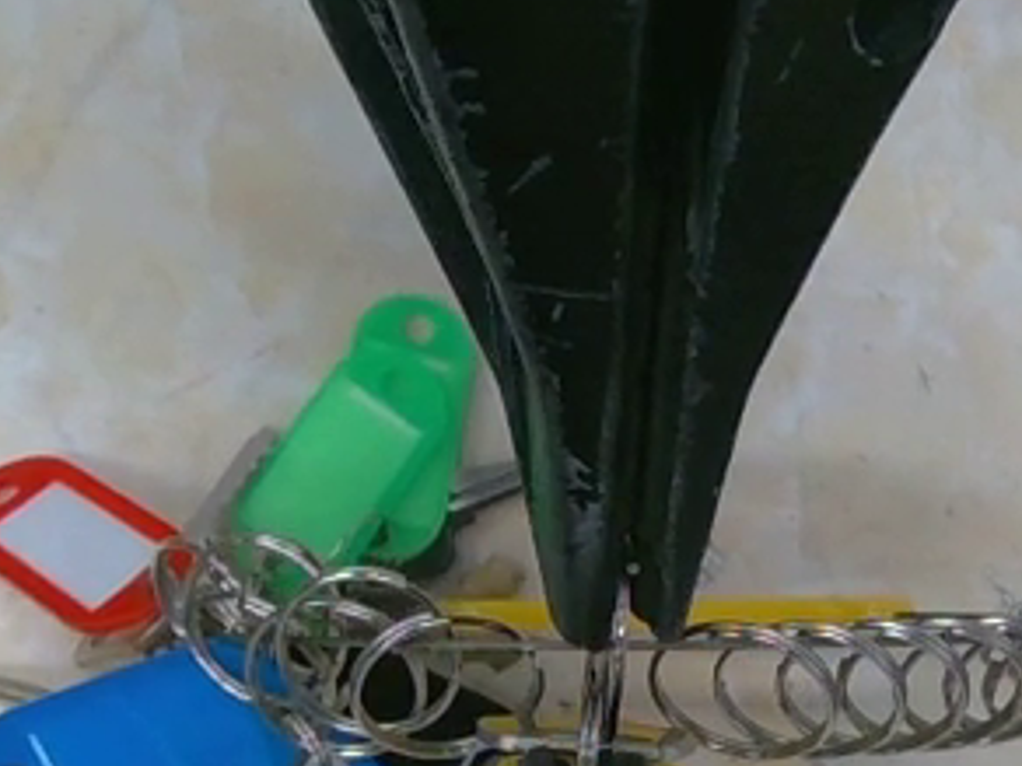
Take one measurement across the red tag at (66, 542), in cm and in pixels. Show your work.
Actual size ~ 2.1 cm
Edges: (32, 599), (103, 483)
Apparent size = sqrt((103 - 32)**2 + (599 - 483)**2) = 136 px
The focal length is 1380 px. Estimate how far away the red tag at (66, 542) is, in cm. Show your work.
Distance = focal length * actual size / apparent size = 1380 * 2.1 / 136 = 21.3 cm
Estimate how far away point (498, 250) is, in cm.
10.5
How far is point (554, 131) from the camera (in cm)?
9.6
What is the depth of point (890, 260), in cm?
27.8
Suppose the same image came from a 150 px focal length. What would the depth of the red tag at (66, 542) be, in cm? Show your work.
Distance = focal length * actual size / apparent size = 150 * 2.1 / 136 = 2.3 cm
